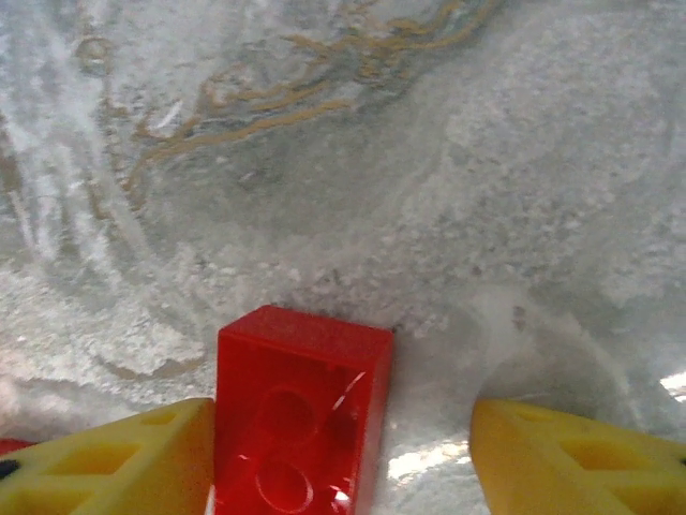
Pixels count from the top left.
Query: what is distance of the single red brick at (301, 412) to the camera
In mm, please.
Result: 82 mm
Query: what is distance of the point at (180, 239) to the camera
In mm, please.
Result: 109 mm
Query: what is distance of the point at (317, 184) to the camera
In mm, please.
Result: 94 mm
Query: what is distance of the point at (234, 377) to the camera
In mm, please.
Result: 86 mm
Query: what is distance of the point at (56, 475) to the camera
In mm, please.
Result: 61 mm
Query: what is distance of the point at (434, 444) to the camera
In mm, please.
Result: 96 mm
